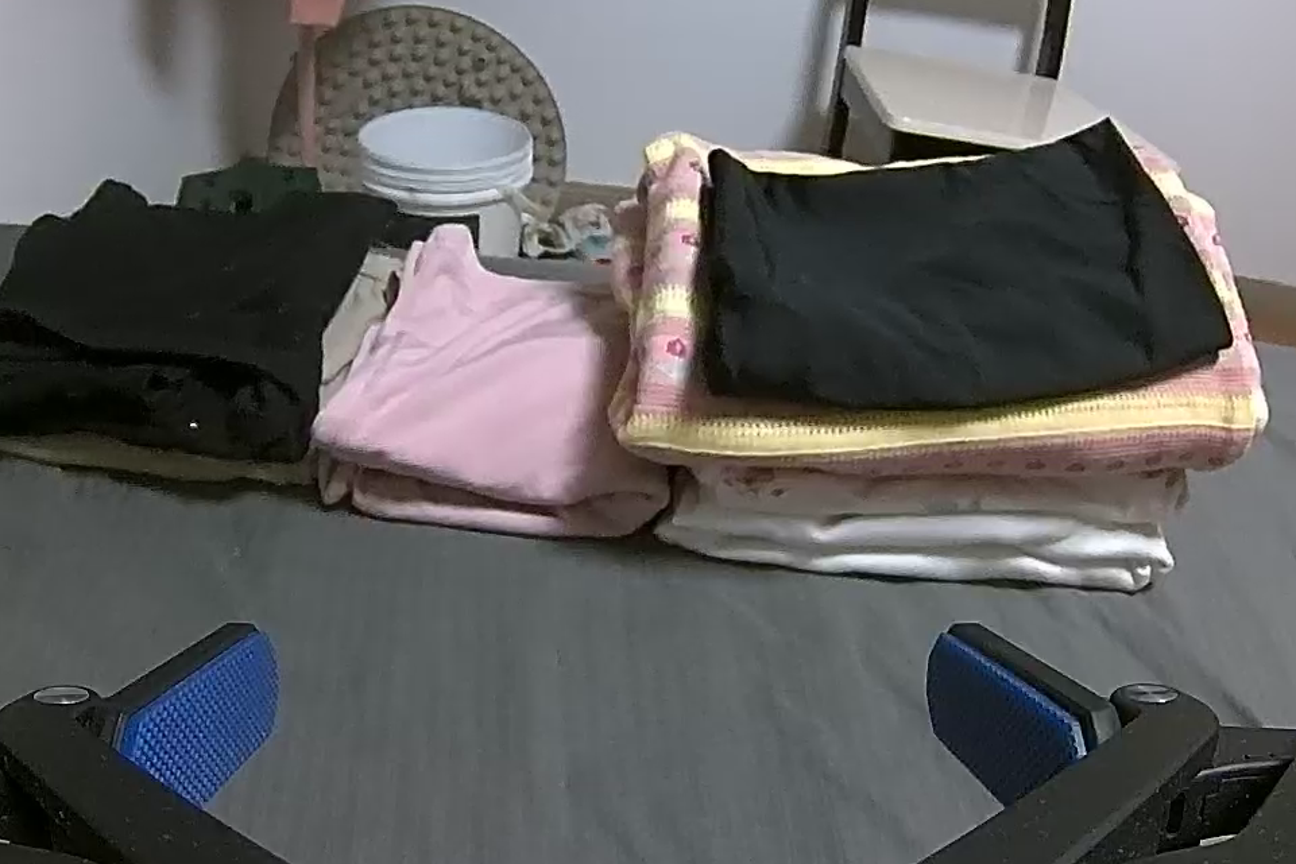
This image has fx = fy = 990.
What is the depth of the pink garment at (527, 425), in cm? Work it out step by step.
Actual size ≈ 14.2 cm
Edge pixels: (365, 349), (670, 493)
Size in the image = √((670 - 365)² + (493 - 349)²) = 337 px
Distance = focal length · actual size / size in the image = 990 · 14.2 / 337 = 41.7 cm
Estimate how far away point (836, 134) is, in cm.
147.9
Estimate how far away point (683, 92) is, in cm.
156.4
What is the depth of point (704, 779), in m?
0.30
